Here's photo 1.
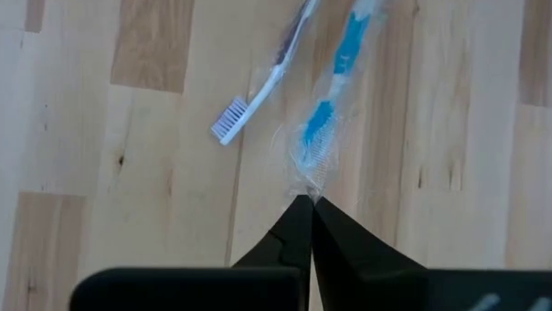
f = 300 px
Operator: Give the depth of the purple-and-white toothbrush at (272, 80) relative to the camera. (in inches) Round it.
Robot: 8
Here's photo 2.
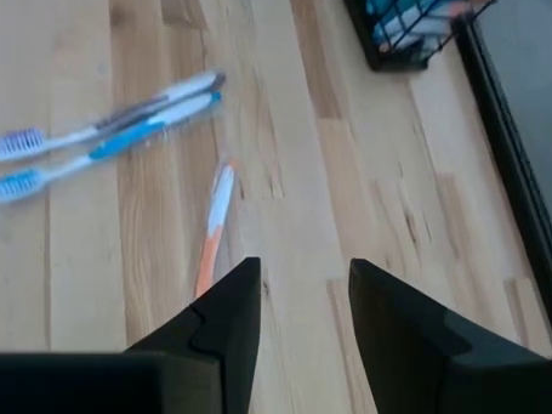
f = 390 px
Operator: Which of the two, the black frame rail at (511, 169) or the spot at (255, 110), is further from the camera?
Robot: black frame rail at (511, 169)
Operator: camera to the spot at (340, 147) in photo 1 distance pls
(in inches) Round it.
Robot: 9
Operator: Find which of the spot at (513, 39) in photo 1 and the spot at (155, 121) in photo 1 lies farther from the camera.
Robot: spot at (513, 39) in photo 1
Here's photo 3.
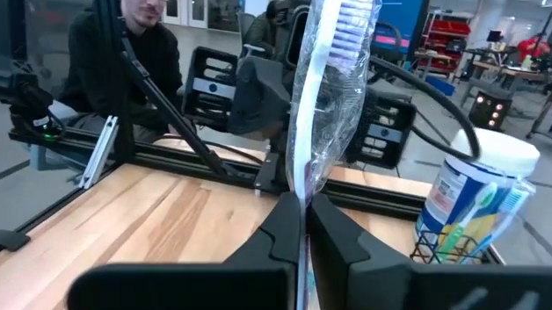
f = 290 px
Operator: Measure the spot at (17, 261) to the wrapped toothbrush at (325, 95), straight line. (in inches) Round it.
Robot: 19
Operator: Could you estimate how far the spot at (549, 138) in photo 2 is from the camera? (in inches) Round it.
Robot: 82
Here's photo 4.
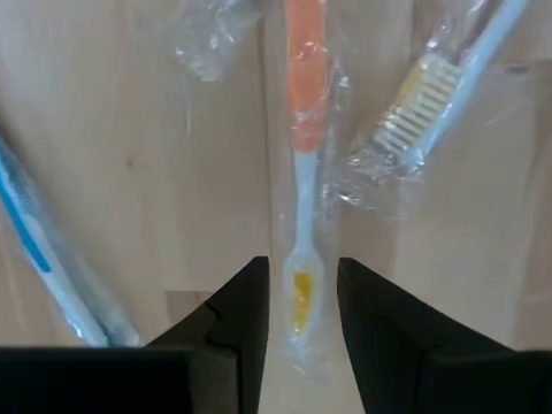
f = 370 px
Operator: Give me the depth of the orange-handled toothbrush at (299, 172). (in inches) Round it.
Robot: 5
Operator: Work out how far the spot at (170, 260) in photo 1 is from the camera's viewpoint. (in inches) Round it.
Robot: 8
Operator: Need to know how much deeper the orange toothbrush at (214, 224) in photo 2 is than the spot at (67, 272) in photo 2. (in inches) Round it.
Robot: 2
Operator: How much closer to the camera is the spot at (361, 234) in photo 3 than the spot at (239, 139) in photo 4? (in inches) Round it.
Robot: 2
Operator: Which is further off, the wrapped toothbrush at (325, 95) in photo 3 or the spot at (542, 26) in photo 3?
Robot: spot at (542, 26) in photo 3
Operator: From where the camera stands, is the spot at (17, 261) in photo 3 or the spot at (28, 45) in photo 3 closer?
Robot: spot at (17, 261) in photo 3
